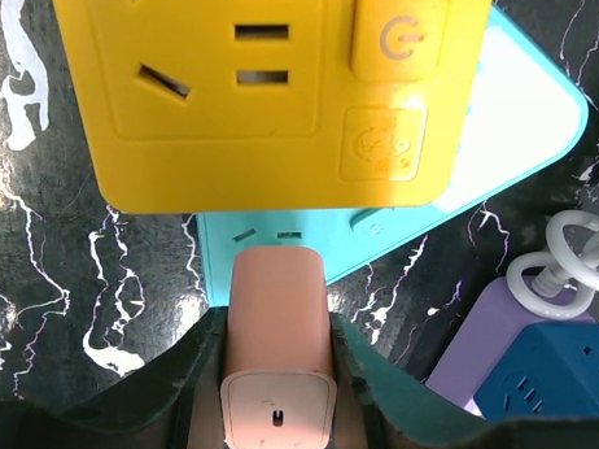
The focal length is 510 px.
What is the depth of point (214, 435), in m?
0.121
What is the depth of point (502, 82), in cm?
13.6
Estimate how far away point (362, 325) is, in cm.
25.6
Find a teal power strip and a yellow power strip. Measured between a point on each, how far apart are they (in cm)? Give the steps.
Teal power strip: pixel (525, 121), depth ≈ 14.4 cm
Yellow power strip: pixel (272, 74), depth ≈ 7.2 cm
Gap across the image ≈ 7.1 cm
Depth gap = 14.4 - 7.2 = 7.2 cm
Total distance = √(gap across the image² + depth gap²) = √(7.1² + 7.2²) = 10.1 cm
